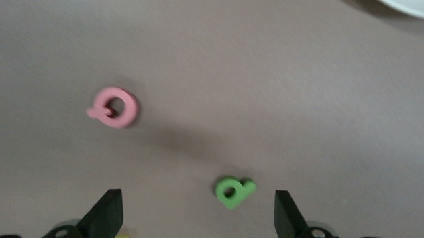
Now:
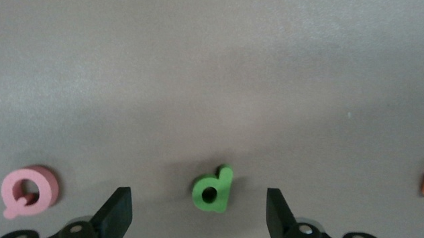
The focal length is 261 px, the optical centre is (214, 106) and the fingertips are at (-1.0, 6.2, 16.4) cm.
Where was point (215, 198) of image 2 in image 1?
[234, 196]
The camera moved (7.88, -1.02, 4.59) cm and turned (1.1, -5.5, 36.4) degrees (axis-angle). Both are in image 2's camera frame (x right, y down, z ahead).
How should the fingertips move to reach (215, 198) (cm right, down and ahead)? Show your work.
Same point in image 1: (234, 196)
Lens distortion: small
Corrected for the turn = (234, 196) rotated by (-1.1, 5.5, -36.4) degrees = (311, 165)
Disparity in x = 311 − 215 = 96 px
Pixels from centre = 311 − 214 = 97 px
Depth = (focal length × move right − pixels from centre × move ahead) ÷ disparity = (261 × 7.88 − 97 × 4.59) ÷ 96 = (2056.68 − 445.23) ÷ 96 = 1611.45 ÷ 96 = 16.8 cm
Right of the camera = (x − centre x) × depth ÷ focal length = (215 − 214) × 16.8 ÷ 261 = 0.1 cm
Down from the camera = (y − centre y) × depth ÷ focal length = (198 − 106) × 16.8 ÷ 261 = 5.9 cm
From the fingertips = (right, down, depth) − fingertips = (0.1, 5.9, 16.8) − (-1.0, 6.2, 16.4) = (1.1, -0.3, 0.4) cm
Between the fingers? yes
